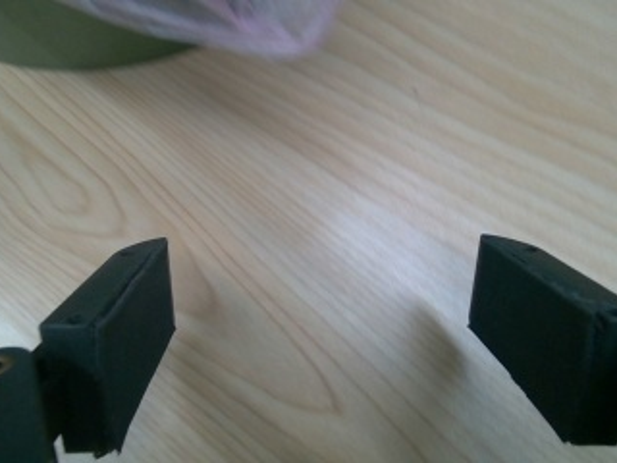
### quick q: pixel <427, 315> farther from cam than pixel <450, 155>? True or false?
false

### Pixel <257, 191> and pixel <388, 236>: distance? Answer in cm. Just the number.
4.2

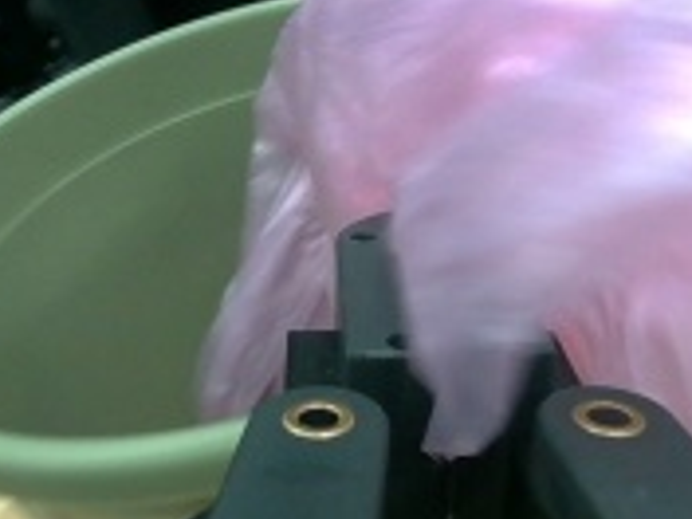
### quick q: pixel <576, 13> farther from cam than pixel <68, 241>? True or false?
false

### The bucket located at <60, 253> and pixel <430, 288>: distance? Answer in cm. Just the number.
23.4

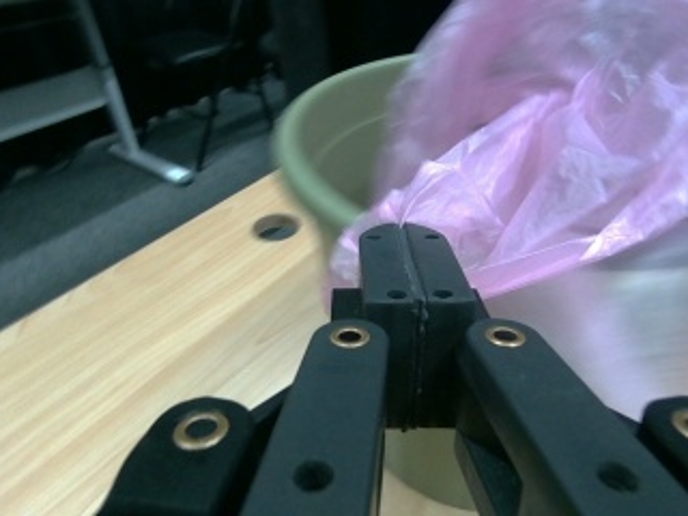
### quick q: pixel <7, 211> farther from cam than pixel <323, 72>? True or false?
true

### Pixel <334, 52> and pixel <295, 269>: distance? Answer in cm. Just the number.
125.2

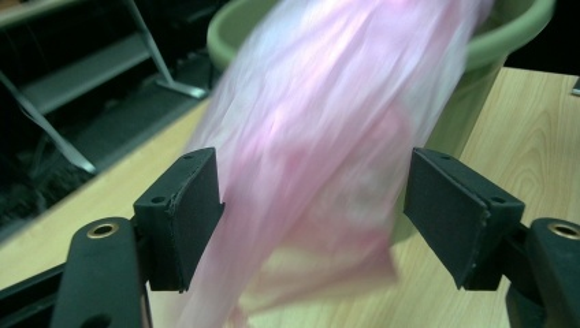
### quick q: pixel <223, 64> farther from cam than the blurred bag located at <322, 137>? True or false?
true

### The blurred bag located at <322, 137> and pixel <334, 304>: distance? Answer in cm. Just the number.
19.9

